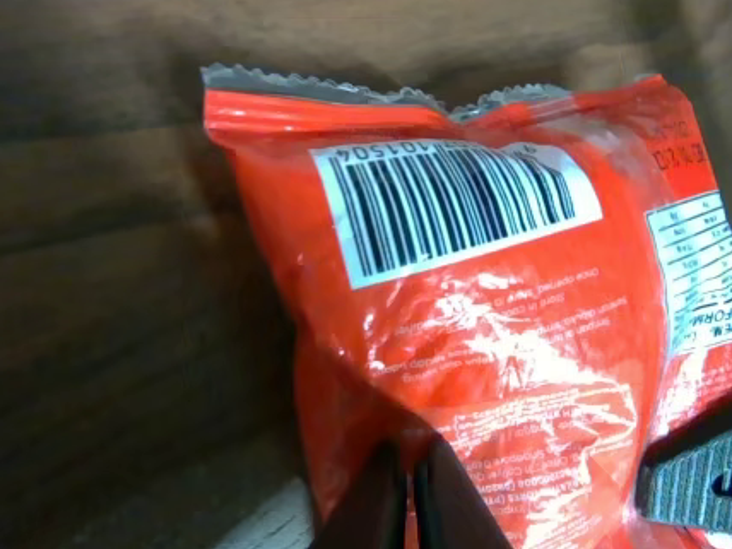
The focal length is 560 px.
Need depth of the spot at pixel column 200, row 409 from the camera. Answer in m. 0.09 metres
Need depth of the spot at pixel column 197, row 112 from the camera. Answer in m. 0.09 metres
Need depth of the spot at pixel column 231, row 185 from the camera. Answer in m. 0.10 metres
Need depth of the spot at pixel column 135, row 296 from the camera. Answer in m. 0.09 metres
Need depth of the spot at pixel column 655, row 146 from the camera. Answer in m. 0.11 metres
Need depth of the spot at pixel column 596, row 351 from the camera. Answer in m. 0.10 metres
